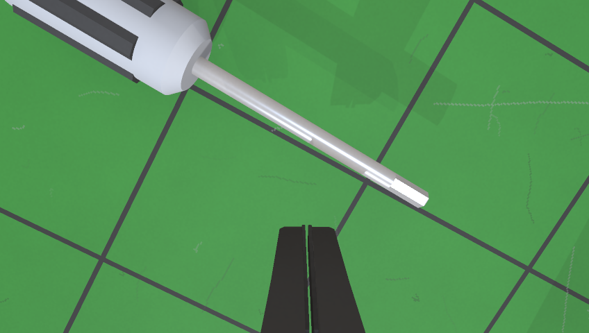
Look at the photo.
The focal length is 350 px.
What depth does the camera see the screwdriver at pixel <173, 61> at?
7.3 centimetres

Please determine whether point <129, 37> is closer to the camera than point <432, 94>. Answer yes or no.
Yes

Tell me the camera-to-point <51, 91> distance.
9.2 centimetres

